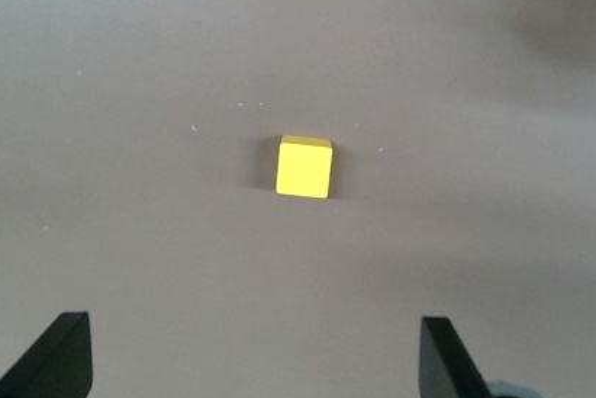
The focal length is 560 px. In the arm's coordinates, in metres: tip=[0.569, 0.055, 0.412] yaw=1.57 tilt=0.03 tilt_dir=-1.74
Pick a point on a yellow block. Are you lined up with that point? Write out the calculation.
Yellow block: at (303, 169)
Where the gripper would land: (292, 145)
Gap right in the image ≈ 0.010 m
Gap up in the image ≈ -0.023 m
Image right, in the arm's axes = (cos(yaw), sin(yaw)) = (cos(1.57), sin(1.57)) = (0.001, 1.000)
Image up, in the arm's axes = (-sin(yaw), cos(yaw)) = (-1.000, 0.001)
Move = gap right × image right + gap up × image up = 0.010 × (0.001, 1.000) + (-0.023) × (-1.000, 0.001) = (0.023, 0.010) m
Target = tip + move = (0.569, 0.055) + (0.023, 0.010) = (0.592, 0.065) m
Distance to move = √(0.023² + 0.010²) = 0.025 m
Lined up (within 0.02 m)? 0.025 ≥ 0.02, so no
